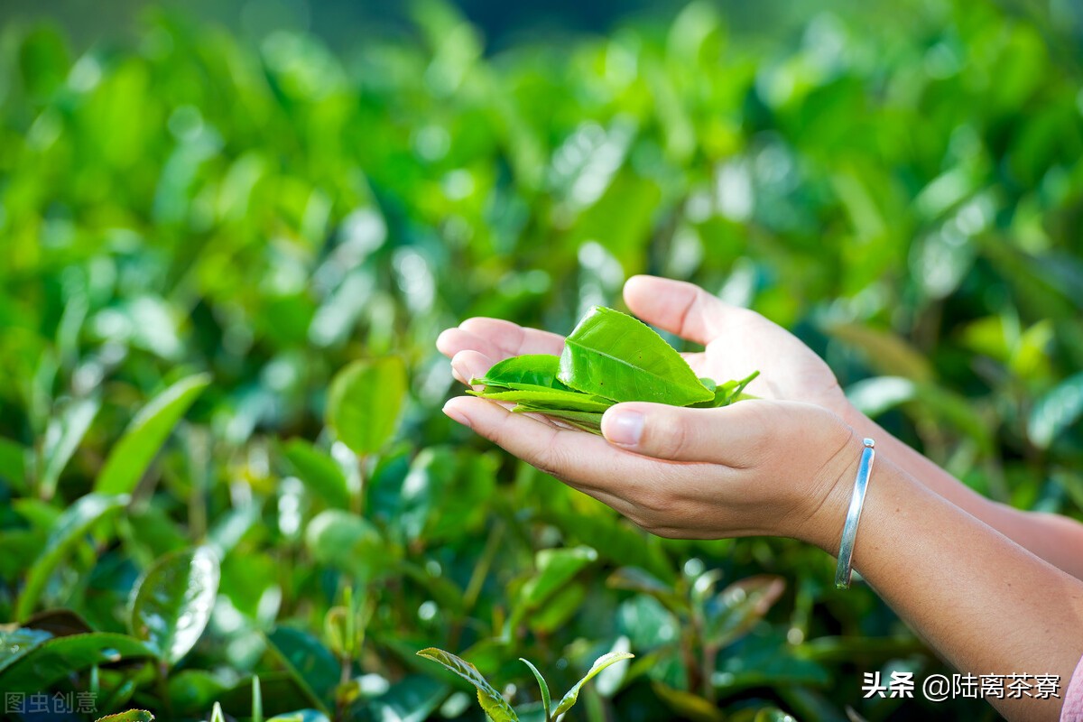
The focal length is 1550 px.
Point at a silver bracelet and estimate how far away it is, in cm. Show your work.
Pixel: (854, 516)
Edges: (838, 587), (870, 439)
Size in the image = √((870 - 838)² + (587 - 439)²) = 151 px
Actual size ≈ 6.3 cm
Distance from the camera = focal length · actual size / size in the image = 1550 · 6.3 / 151 = 64.7 cm
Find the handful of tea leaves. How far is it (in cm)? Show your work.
Pixel: (603, 374)
Edges: (471, 380), (757, 371)
Size in the image = √((757 - 471)² + (380 - 371)²) = 286 px
Actual size ≈ 11.7 cm
Distance from the camera = focal length · actual size / size in the image = 1550 · 11.7 / 286 = 63.4 cm
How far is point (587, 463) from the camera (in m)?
0.622
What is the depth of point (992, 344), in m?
0.937
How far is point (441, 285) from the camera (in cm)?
90.9
